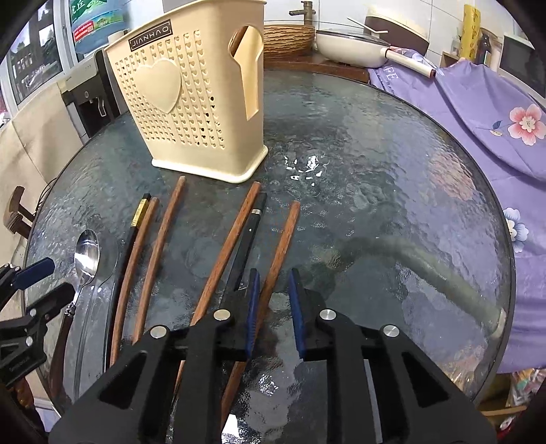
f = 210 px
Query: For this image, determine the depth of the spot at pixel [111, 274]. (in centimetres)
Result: Around 13 centimetres
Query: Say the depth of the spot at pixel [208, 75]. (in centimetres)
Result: Around 11 centimetres
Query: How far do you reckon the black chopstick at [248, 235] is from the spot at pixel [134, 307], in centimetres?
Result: Around 10 centimetres
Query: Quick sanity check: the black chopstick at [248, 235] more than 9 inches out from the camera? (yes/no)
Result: No
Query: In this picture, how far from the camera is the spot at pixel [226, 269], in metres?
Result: Around 0.14 metres
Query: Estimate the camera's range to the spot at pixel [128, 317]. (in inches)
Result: Around 4 inches
